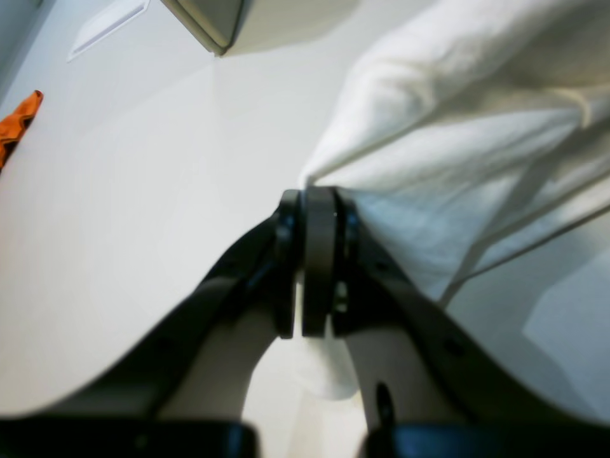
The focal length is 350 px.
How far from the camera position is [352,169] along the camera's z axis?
118 millimetres

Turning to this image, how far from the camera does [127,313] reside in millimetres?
298

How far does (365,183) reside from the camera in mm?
117

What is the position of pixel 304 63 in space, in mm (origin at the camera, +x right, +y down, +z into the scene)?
(0, -138, 289)

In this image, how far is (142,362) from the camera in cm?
5.9

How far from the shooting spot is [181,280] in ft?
0.898

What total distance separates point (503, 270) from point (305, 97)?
0.193 m

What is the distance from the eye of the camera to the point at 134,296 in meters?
0.301

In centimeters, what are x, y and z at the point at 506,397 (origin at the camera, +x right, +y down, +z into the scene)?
(3.2, 2.6, 5.3)

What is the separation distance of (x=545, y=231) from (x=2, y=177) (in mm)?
858

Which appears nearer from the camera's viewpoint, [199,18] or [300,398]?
[300,398]

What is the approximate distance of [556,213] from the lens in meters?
0.141

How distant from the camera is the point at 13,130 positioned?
69.5cm

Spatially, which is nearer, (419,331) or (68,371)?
(419,331)

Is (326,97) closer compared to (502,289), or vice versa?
(502,289)

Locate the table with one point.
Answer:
(126,191)

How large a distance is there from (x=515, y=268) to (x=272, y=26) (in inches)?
12.23

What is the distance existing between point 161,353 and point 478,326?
0.143 meters
